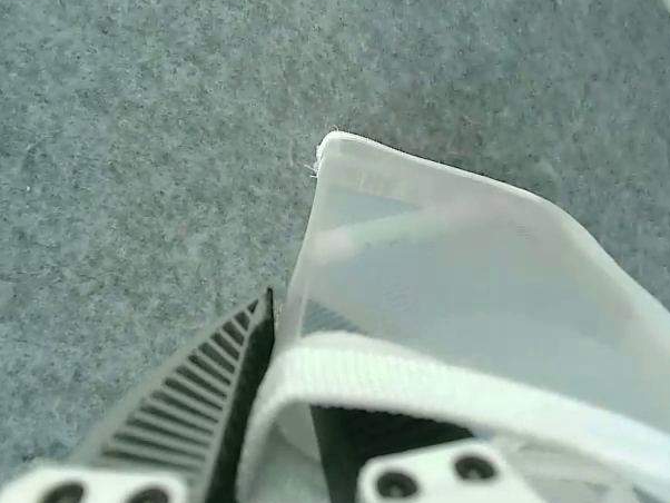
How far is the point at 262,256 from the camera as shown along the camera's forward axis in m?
0.267

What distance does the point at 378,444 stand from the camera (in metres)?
0.088

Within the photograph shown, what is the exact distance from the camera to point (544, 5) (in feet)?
0.986

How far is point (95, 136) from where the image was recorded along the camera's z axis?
23.6 cm

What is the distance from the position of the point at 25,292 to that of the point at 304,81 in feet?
0.559

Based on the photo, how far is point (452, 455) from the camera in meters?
0.076

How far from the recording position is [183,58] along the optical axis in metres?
0.243

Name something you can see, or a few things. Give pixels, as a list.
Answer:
- mesh pouch [463,284]

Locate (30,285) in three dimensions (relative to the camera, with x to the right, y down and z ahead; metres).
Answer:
(-0.143, 0.016, 0.235)

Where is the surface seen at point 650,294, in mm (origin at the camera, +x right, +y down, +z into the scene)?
(221, 30, 357)

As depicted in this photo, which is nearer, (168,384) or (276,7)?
(168,384)

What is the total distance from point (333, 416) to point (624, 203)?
317 mm

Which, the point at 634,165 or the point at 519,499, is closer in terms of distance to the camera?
the point at 519,499

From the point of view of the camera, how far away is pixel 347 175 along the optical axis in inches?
10.50

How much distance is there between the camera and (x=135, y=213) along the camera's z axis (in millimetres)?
245

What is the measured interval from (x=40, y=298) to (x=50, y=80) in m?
0.101

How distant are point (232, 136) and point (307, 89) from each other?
0.047 meters
